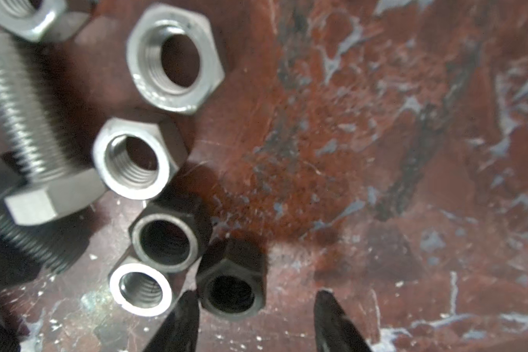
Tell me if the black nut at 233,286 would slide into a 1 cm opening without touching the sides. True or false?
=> false
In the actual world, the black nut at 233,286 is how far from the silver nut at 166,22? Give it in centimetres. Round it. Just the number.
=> 9
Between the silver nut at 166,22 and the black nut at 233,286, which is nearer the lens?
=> silver nut
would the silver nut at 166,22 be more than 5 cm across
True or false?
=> false
